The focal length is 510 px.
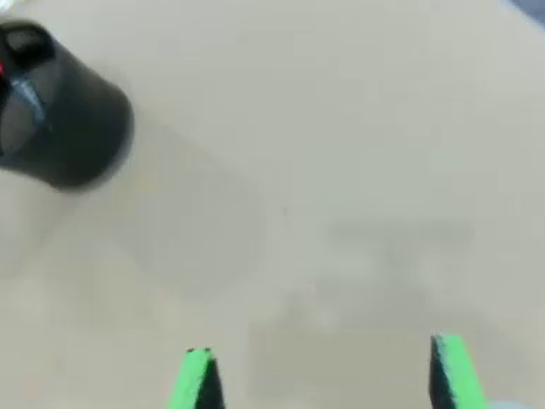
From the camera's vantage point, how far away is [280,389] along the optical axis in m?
0.291

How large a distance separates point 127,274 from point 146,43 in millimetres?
159

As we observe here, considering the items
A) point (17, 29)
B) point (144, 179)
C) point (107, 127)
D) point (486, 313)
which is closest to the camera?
point (17, 29)

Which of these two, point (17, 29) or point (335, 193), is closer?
point (17, 29)

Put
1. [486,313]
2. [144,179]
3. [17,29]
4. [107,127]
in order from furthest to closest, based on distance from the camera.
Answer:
[144,179]
[107,127]
[486,313]
[17,29]

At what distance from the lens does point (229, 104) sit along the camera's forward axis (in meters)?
0.326

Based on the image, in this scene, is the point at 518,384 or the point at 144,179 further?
the point at 144,179

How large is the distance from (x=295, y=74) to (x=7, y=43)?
0.579ft

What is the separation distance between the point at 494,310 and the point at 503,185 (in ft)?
0.250

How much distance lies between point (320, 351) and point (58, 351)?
17.4cm

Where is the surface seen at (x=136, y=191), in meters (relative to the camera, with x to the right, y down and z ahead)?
(-0.087, -0.009, 0.325)

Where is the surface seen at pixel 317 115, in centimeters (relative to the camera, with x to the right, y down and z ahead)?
(2.7, -5.5, 31.6)

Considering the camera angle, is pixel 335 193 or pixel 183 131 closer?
pixel 335 193

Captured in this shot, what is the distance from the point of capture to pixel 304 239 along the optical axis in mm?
304

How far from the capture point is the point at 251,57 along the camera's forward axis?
1.080 ft

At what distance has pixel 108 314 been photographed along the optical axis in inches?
12.36

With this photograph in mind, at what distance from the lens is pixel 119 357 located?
30.8 cm

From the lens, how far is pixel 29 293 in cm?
32.5

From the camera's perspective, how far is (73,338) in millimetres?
315

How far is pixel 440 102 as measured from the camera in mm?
306

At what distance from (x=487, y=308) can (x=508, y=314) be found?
0.014 metres

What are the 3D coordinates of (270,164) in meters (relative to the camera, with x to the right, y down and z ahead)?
(-0.001, -0.025, 0.315)

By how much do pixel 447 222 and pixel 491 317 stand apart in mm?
63
